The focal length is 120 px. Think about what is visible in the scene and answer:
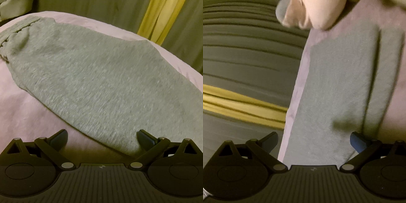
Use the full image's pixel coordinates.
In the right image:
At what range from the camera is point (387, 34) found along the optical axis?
0.314ft

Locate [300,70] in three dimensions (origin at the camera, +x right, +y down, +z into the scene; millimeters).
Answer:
(-20, -134, 497)

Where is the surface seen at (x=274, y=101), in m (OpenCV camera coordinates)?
(-0.324, -0.001, 1.226)

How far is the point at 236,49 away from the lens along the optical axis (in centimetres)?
100.3

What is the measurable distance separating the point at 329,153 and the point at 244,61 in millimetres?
1222

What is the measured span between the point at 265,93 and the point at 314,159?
1.072m

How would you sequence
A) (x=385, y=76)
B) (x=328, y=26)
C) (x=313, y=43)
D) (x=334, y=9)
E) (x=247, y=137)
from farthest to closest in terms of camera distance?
(x=247, y=137) > (x=313, y=43) > (x=328, y=26) > (x=334, y=9) > (x=385, y=76)

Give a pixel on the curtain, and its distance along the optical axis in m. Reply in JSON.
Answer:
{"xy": [234, 62], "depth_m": 1.032}

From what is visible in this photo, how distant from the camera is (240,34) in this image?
0.973 metres

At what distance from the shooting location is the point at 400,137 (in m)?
0.083

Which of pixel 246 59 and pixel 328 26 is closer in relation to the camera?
pixel 328 26

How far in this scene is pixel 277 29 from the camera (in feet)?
3.467

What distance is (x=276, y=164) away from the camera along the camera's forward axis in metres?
0.059

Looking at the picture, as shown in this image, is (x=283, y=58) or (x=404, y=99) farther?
(x=283, y=58)

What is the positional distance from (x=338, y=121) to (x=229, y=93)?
1.279m

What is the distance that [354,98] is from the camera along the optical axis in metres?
0.158

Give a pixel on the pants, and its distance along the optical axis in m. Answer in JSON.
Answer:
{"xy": [340, 93], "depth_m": 0.192}

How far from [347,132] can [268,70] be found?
3.757 ft

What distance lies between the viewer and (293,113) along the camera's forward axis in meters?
0.444
